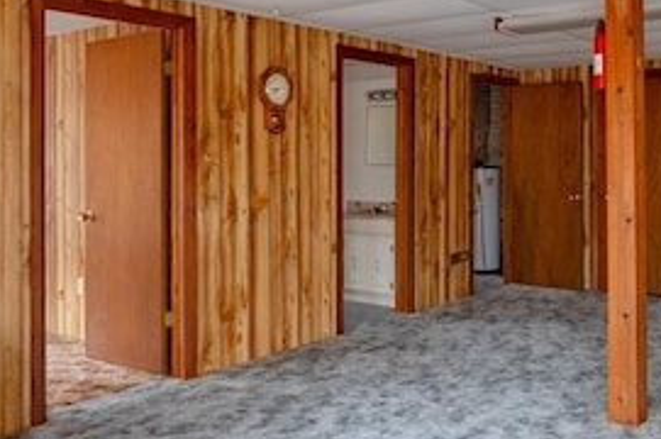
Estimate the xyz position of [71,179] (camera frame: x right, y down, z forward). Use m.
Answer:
(-1.87, -0.34, 5.78)

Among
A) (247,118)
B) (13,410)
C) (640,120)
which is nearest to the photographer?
(640,120)

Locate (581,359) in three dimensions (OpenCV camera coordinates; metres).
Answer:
(1.65, 0.91, 4.54)

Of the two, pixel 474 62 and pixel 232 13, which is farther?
pixel 474 62

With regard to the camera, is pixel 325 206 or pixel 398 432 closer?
pixel 398 432

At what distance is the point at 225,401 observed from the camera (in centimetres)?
415

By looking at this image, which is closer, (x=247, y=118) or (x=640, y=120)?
(x=640, y=120)

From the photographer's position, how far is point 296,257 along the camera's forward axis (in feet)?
16.9

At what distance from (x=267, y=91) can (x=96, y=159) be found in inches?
48.0

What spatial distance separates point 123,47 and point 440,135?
109 inches

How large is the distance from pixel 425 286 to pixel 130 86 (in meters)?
2.97

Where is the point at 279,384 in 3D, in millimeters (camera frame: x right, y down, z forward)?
(-256, 932, 4378)

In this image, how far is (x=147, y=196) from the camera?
4.63 meters

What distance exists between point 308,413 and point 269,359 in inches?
41.9

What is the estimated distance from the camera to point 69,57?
5741mm

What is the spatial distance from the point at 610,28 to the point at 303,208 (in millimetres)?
2600

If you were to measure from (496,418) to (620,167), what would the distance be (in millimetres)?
1416

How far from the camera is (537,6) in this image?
13.3ft

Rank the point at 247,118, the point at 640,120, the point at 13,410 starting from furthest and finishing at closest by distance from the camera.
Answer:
the point at 247,118
the point at 13,410
the point at 640,120

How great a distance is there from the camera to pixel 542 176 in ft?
23.2

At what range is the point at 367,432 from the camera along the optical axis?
3570 mm

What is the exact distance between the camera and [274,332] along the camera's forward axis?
506 centimetres

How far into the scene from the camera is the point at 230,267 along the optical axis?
474 centimetres
